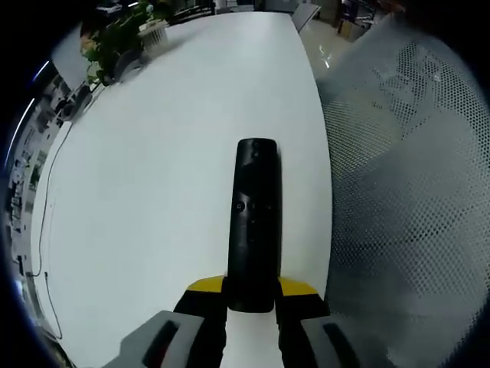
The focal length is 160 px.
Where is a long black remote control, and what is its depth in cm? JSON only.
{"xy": [250, 281], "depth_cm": 10.2}
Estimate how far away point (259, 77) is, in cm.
20.2
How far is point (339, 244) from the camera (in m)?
0.127
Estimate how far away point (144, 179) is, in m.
0.157
